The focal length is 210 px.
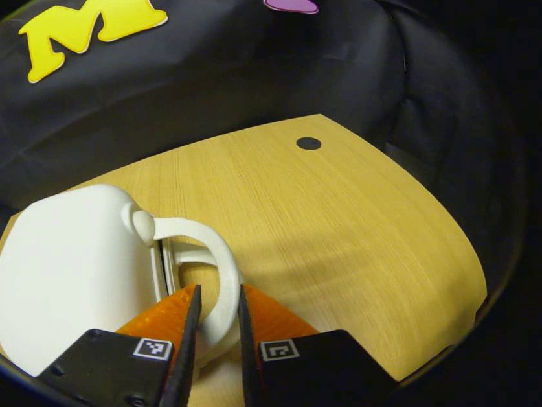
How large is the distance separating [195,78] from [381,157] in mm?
431

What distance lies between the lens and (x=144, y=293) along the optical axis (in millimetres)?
122

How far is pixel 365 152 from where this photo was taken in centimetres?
40.9

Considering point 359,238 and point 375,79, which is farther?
point 375,79

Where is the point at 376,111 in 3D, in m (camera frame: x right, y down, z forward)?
(0.376, -0.339, 0.562)

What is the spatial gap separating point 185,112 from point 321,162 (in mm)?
305

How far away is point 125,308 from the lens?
0.098 m

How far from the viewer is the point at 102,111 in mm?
273

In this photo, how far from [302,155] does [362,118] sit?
13.77 inches

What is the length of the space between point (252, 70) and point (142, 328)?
1.621 feet

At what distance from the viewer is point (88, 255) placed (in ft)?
0.350

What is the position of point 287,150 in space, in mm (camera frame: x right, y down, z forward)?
(37, -125, 417)

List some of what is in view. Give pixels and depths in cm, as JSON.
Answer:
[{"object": "suitcase", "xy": [72, 284], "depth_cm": 8.9}]

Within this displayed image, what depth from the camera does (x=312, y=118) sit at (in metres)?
0.514

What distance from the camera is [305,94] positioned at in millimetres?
451

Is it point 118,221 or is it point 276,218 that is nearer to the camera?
point 118,221

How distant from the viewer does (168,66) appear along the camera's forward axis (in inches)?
10.94
